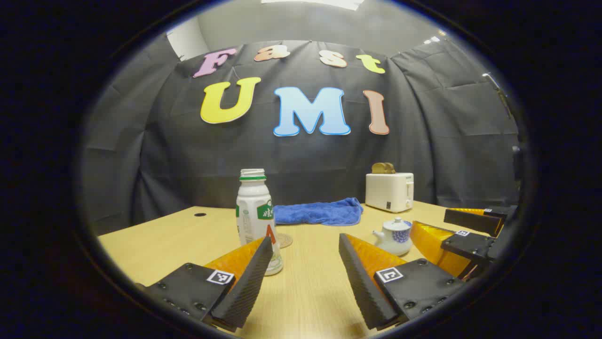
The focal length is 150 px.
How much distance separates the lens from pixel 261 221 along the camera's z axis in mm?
202

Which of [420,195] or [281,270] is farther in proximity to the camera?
[420,195]

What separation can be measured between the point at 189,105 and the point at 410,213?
1.309 meters

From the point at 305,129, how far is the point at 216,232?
1.988 ft

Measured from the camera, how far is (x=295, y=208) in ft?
1.724

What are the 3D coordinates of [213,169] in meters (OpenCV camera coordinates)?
(-0.440, -0.015, 0.666)

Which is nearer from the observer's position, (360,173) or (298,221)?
(298,221)

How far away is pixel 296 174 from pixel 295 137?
0.640 ft

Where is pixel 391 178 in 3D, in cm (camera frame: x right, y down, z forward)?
(36.2, 2.9, 52.8)

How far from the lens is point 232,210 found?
0.645 m

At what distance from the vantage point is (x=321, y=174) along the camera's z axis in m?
0.683

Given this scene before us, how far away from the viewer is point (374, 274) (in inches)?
2.68

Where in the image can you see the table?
[311, 292]

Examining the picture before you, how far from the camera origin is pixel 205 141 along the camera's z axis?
665mm

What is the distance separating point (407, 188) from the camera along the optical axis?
0.472m

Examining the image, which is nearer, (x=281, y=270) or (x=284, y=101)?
(x=281, y=270)

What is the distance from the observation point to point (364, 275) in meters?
0.071

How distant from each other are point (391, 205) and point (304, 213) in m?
0.345
